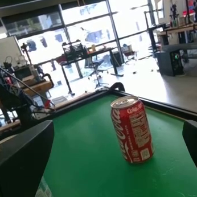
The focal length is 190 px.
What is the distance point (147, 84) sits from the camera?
3.222m

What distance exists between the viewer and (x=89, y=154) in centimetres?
42.1

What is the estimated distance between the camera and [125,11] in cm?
456.2

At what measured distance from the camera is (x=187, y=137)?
0.108 m

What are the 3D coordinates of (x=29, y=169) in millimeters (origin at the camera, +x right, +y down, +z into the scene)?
(-27, 28, 74)

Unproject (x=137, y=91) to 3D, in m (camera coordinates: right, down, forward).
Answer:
(0.660, -0.118, 3.041)

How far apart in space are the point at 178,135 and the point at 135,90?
9.073 ft

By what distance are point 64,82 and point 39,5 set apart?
180.4 centimetres

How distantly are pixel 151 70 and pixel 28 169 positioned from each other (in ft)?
13.435

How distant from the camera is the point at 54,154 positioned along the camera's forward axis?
0.460 m

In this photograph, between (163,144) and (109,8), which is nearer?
(163,144)

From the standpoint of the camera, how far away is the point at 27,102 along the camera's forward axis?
2.255ft

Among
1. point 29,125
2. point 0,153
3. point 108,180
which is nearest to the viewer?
point 0,153

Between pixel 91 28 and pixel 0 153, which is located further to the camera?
pixel 91 28

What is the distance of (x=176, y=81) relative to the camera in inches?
119.80

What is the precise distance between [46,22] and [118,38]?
173.9cm

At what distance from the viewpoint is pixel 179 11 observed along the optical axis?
140.96 inches

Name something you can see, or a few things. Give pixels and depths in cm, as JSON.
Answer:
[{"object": "red cola can", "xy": [132, 129], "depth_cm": 31.5}]
